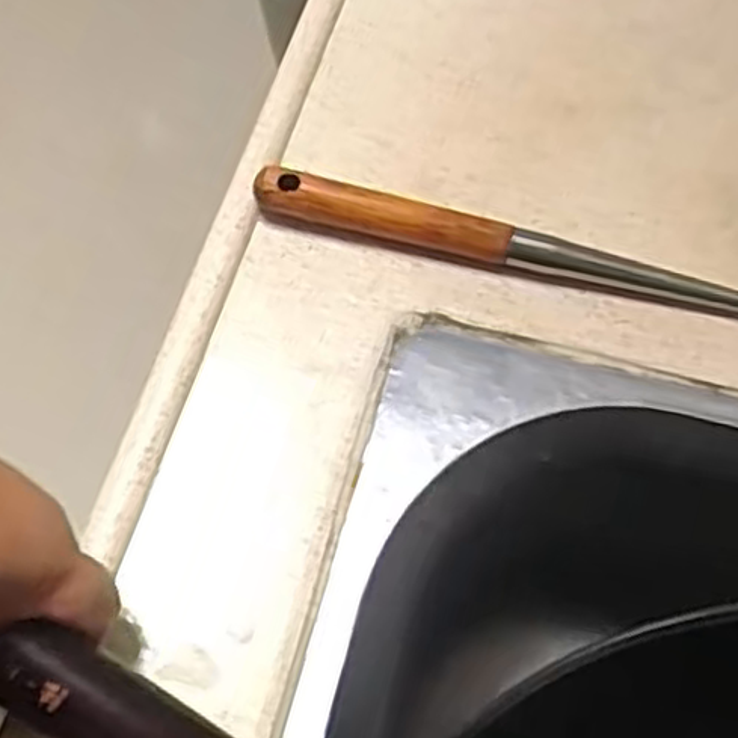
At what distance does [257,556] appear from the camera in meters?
0.386

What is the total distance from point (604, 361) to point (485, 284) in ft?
0.211

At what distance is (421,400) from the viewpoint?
42.6 cm

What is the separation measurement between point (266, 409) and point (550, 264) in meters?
0.148

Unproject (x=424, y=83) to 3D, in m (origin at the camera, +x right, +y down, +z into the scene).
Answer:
(0.031, -0.156, 0.516)

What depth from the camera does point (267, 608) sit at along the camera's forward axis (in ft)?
1.246

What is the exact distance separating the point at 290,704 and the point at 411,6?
0.373 m

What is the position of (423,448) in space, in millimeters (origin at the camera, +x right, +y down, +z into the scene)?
(23, 33, 417)

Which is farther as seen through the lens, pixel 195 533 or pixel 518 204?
pixel 518 204

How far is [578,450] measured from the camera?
43.5 centimetres

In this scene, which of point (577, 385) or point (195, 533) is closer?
point (195, 533)

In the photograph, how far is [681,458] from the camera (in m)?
0.435

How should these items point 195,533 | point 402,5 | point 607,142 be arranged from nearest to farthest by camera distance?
point 195,533 < point 607,142 < point 402,5

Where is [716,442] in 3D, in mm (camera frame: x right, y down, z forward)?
(154, 32, 433)

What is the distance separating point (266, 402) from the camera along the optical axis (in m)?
0.416

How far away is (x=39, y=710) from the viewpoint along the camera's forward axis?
327 millimetres

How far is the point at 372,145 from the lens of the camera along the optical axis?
48.6cm

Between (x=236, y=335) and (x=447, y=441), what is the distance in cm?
10.4

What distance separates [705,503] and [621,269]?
0.364 ft

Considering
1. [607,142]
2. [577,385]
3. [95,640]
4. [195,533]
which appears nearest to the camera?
[95,640]

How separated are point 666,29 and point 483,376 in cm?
24.0

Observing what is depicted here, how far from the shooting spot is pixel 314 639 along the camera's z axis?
0.382 metres

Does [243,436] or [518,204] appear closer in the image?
[243,436]
